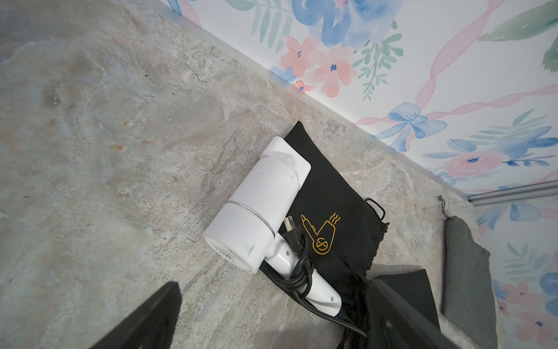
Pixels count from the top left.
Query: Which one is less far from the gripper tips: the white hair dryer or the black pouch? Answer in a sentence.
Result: For the white hair dryer versus the black pouch, the item nearer the tool tip is the white hair dryer.
